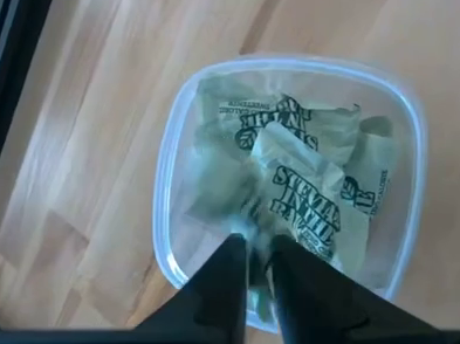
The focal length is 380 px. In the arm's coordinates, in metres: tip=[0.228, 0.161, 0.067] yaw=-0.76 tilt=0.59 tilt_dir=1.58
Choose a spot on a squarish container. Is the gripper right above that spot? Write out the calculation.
Squarish container: at (295, 74)
Where the gripper would land: (311, 235)
Offset right in the picture ≈ 0.008 m, after correcting for the viewing angle (in raw pixels, the point is left of the landing spot)
Offset up in the picture ≈ 0.054 m
Picture right, in the arm's axes = (cos(yaw), sin(yaw)) = (cos(-0.76), sin(-0.76)) = (0.725, -0.689)
Picture up, in the arm's axes = (-sin(yaw), cos(yaw)) = (0.689, 0.725)
Move = offset right × picture right + offset up × picture up = 0.008 × (0.725, -0.689) + 0.054 × (0.689, 0.725) = (0.043, 0.034) m
Goal = tip + move = (0.228, 0.161) + (0.043, 0.034) = (0.271, 0.195) m
Length of the move = √(0.043² + 0.034²) = 0.055 m
Lined up (within 0.02 m)? 0.055 ≥ 0.02, so no
